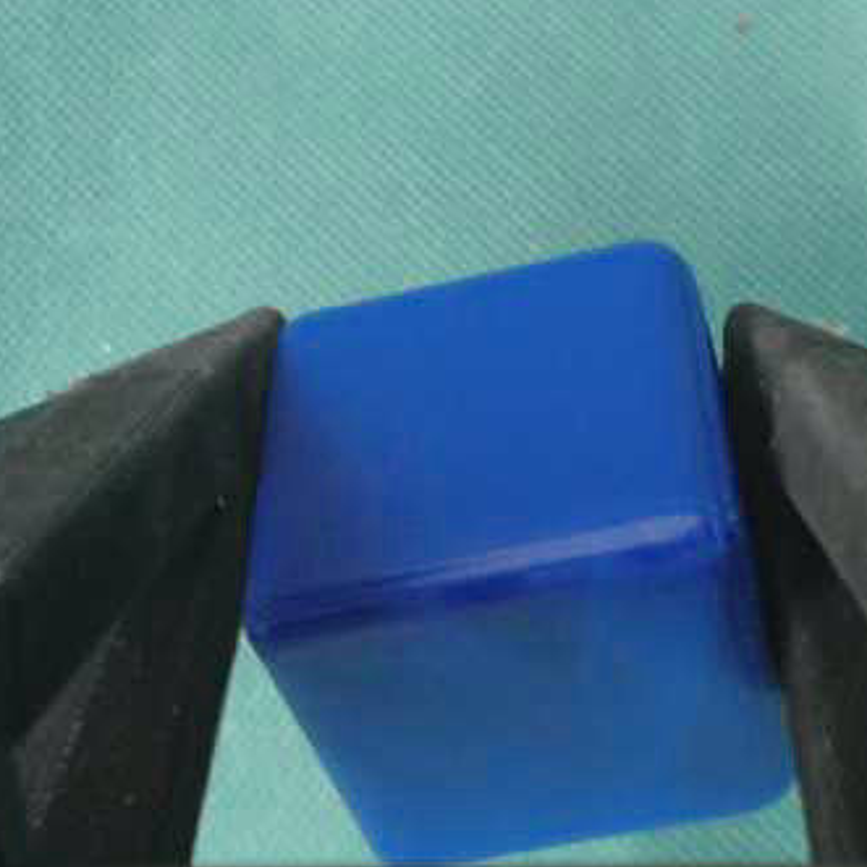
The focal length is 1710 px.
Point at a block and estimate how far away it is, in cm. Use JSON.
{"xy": [491, 538], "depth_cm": 12.9}
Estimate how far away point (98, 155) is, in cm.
22.3
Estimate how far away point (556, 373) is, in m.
0.140
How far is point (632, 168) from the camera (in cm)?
21.4
